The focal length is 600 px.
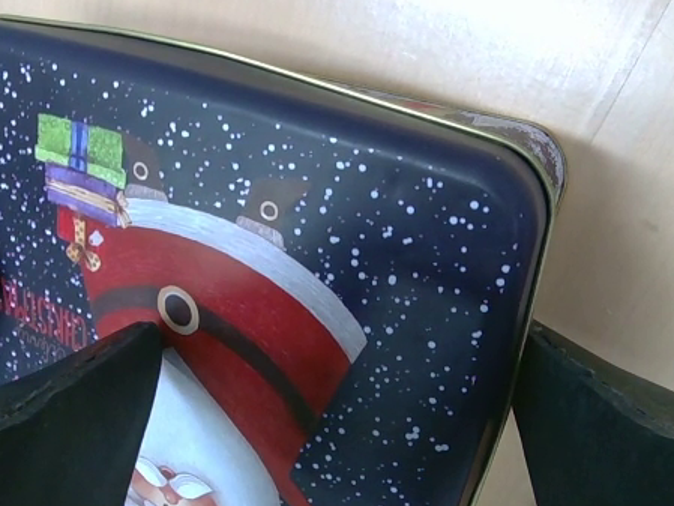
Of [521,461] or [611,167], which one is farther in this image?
[521,461]

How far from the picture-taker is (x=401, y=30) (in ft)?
0.54

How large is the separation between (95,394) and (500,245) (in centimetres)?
8.1

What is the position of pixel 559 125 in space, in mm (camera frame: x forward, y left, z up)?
(149, -57, 33)

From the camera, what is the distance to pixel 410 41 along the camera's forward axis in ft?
0.54

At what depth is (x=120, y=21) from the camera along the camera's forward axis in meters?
0.22

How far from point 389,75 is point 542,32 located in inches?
1.73

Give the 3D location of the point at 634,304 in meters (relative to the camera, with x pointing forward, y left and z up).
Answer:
(0.150, -0.076, -0.013)

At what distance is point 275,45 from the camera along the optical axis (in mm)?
189

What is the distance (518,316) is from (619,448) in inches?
1.22

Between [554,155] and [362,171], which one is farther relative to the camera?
[554,155]

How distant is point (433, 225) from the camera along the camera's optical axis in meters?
0.11

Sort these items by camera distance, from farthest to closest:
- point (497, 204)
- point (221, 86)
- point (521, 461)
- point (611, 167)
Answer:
point (521, 461)
point (611, 167)
point (221, 86)
point (497, 204)

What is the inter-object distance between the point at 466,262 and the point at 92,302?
0.340ft

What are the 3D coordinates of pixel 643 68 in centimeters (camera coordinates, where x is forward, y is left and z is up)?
(13.7, -7.2, 4.3)

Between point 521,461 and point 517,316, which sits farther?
point 521,461

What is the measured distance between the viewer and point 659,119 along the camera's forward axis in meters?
0.14

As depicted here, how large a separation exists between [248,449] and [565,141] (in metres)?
0.11

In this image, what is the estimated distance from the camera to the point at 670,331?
5.75 inches

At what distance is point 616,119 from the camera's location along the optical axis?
0.466 feet

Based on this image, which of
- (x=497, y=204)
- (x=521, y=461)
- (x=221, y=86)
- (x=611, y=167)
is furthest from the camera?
(x=521, y=461)

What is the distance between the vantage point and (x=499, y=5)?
0.493 feet

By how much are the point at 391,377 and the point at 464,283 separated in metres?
0.03
